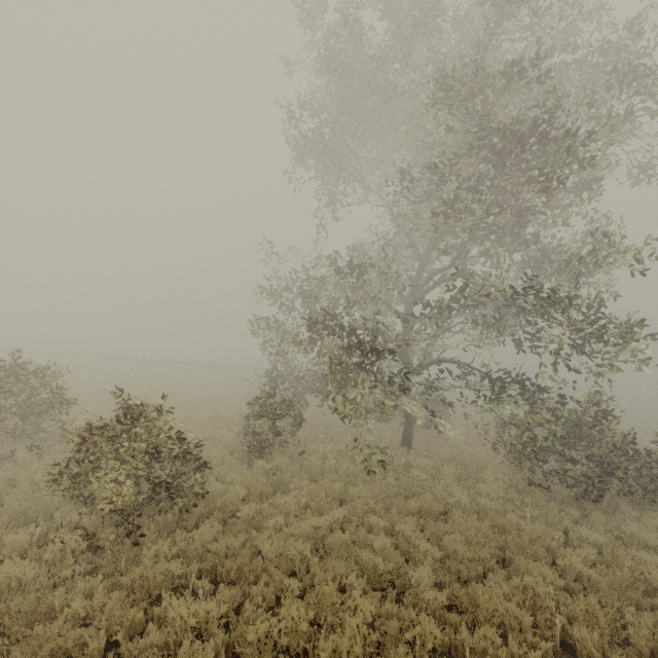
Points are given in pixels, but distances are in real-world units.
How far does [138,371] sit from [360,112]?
2557 centimetres

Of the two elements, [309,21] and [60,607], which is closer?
[60,607]

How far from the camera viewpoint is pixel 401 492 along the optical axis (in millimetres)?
10344

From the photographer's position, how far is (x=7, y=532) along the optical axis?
649 cm

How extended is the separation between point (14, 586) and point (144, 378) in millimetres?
20971

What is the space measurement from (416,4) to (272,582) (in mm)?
18187

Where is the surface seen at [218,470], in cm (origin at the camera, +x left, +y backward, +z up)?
(350, -1041, -447)

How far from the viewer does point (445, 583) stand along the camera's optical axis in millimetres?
6594

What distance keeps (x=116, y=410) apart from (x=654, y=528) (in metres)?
14.3

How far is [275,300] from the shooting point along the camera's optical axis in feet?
47.4

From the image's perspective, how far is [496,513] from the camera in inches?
373

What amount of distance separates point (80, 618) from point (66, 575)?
3.60 ft

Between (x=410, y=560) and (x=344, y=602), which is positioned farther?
(x=410, y=560)

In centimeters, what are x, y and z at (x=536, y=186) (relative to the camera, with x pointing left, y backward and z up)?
(-462, -734, 318)

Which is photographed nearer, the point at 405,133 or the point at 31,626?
the point at 31,626

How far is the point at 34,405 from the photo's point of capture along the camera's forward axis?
36.0ft

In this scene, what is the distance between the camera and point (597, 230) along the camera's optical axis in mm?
8320

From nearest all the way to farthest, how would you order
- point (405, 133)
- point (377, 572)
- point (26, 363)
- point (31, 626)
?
point (31, 626) < point (377, 572) < point (26, 363) < point (405, 133)

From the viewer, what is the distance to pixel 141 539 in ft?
21.3

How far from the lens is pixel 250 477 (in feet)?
32.7

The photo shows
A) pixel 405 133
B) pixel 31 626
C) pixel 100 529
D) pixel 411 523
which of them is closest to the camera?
pixel 31 626

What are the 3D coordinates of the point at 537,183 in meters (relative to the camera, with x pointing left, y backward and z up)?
(-4.64, -7.34, 3.24)
